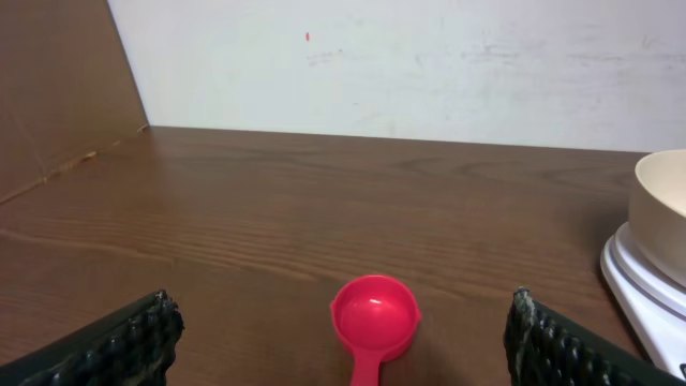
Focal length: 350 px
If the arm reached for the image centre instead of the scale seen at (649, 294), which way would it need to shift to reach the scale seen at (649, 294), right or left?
Right.
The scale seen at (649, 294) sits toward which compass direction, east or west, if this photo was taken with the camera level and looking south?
West.
